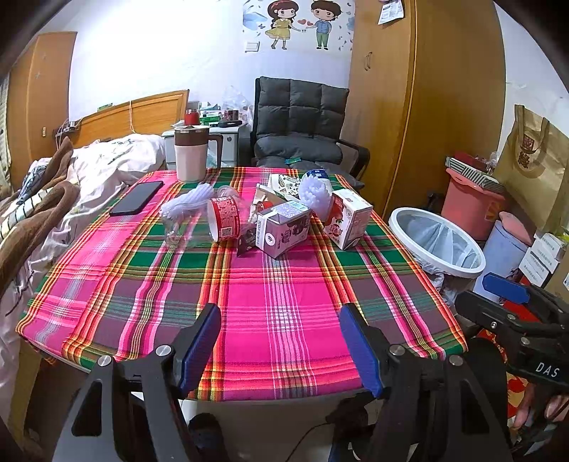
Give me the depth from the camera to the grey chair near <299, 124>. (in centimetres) 89.9
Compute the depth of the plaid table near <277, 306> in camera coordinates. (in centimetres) 21.5
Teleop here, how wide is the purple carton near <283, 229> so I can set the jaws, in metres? 0.083
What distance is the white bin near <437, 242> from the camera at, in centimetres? 45.4
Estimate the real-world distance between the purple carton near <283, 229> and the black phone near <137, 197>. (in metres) 0.352
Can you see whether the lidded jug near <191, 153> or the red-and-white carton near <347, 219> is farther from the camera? lidded jug
